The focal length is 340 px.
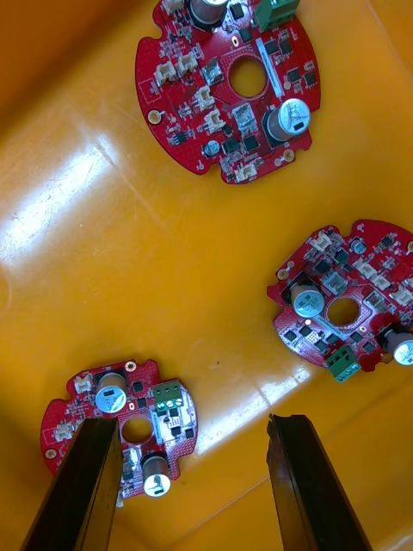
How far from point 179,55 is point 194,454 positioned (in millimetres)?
226

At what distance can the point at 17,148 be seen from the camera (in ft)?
0.560

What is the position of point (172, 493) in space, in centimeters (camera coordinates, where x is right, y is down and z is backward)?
(-1.7, 15.0, -22.2)

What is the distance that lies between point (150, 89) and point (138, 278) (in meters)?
0.095

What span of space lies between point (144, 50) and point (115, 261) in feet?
0.337

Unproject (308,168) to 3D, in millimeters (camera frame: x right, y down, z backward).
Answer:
(59, -53, -180)

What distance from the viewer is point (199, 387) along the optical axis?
205mm

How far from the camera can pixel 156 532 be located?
9.02 inches

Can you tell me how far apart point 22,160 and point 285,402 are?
8.05 inches

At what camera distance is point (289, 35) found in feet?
0.531

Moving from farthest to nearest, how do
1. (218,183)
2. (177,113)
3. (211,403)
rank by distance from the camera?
(211,403)
(218,183)
(177,113)

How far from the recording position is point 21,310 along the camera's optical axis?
0.189m

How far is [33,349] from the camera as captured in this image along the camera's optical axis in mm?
194

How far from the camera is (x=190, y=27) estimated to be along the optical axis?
15.2 cm

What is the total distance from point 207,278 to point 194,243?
2.1 cm

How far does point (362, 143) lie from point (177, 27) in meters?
0.109

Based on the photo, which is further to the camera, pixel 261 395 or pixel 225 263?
pixel 261 395

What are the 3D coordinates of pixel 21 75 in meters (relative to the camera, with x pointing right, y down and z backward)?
(-0.082, -0.089, -0.155)

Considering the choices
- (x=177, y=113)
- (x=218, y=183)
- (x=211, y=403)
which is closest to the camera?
(x=177, y=113)

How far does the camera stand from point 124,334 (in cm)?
19.5

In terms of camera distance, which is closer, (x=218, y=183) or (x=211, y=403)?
(x=218, y=183)

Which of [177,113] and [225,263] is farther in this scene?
[225,263]

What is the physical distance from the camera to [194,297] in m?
0.192
